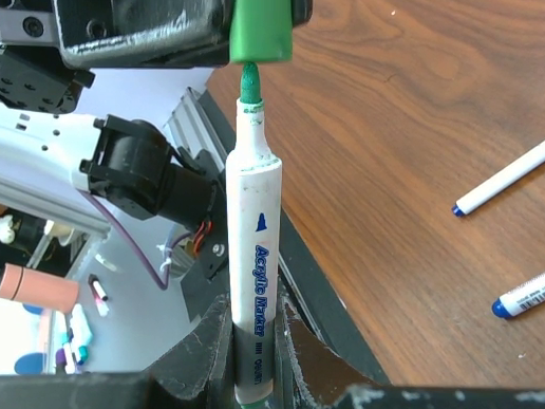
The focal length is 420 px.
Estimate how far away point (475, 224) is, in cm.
25.2
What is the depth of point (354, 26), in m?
0.41
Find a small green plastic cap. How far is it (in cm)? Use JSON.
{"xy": [261, 36], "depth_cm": 7.6}
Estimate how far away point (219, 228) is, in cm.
46.4
